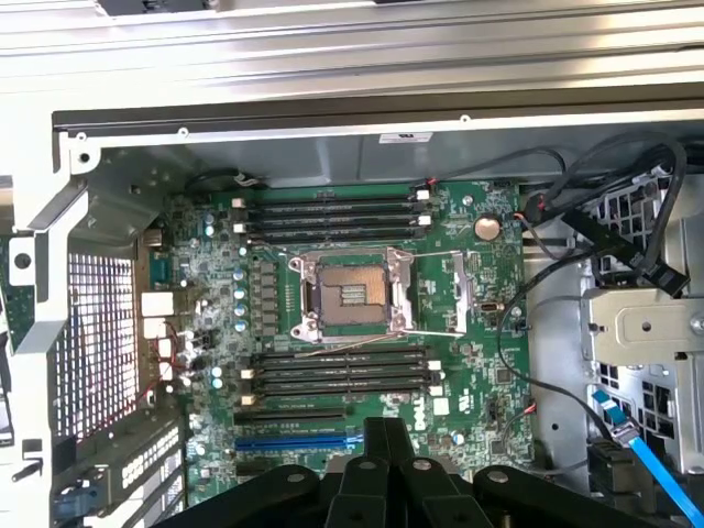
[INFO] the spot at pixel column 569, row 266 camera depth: 370 millimetres
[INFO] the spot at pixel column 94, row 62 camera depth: 384 millimetres
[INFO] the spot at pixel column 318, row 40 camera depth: 379 millimetres
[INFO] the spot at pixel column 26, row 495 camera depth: 203 millimetres
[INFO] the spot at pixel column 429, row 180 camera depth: 346 millimetres
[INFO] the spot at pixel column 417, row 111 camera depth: 211 millimetres
